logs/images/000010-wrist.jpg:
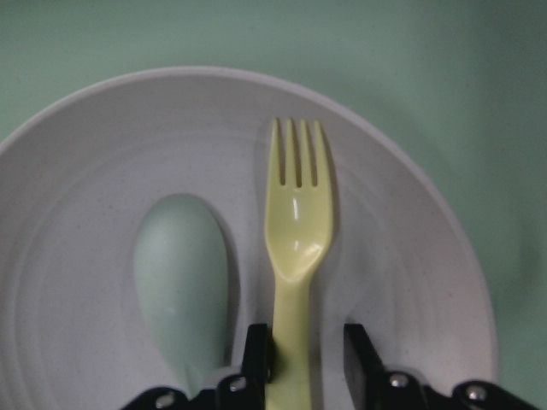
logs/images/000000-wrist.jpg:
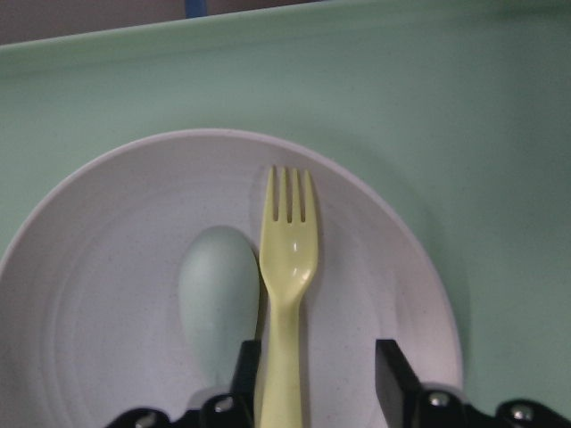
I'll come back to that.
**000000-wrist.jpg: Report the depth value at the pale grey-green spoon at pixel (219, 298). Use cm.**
17.3 centimeters

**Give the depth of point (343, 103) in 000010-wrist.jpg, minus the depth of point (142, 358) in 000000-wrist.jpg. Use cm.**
-4.6 centimeters

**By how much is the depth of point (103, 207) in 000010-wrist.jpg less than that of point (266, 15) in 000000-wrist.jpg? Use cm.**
3.3 centimeters

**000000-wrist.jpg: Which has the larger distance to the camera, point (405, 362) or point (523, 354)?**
point (523, 354)

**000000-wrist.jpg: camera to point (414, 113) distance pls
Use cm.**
18.2 centimeters

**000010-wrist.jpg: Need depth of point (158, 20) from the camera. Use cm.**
15.3 centimeters

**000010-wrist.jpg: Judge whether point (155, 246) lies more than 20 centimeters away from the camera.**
no

